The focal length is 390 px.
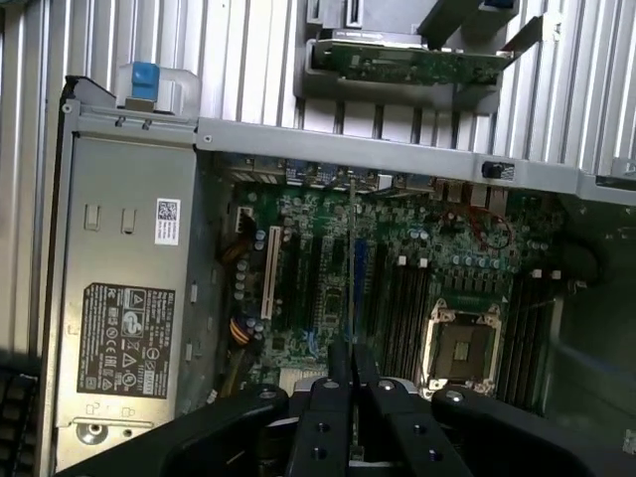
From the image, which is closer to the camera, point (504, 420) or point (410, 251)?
point (504, 420)

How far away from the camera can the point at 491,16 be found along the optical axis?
35.3 centimetres

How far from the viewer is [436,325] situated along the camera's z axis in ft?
1.28

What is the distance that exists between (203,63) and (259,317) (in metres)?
0.25

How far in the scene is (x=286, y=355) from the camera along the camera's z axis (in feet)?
1.25

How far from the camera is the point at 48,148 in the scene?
1.197 feet

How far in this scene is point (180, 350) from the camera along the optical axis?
22.7 cm

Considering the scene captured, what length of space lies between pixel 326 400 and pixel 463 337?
13.05 inches

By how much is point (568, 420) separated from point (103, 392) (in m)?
0.40

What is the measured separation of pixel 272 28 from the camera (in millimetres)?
375

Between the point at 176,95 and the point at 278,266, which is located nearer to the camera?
the point at 176,95

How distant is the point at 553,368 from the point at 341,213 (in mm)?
270

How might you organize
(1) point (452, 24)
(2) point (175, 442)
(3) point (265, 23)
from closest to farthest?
(2) point (175, 442), (1) point (452, 24), (3) point (265, 23)

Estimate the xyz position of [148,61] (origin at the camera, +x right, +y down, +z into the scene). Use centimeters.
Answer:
(-16.0, -17.2, 36.7)

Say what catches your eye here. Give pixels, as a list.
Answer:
- ram [352,248]

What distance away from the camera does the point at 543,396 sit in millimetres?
402

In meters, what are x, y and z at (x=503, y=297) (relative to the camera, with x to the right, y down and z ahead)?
(0.188, 0.055, 0.392)

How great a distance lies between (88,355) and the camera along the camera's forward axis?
221 mm
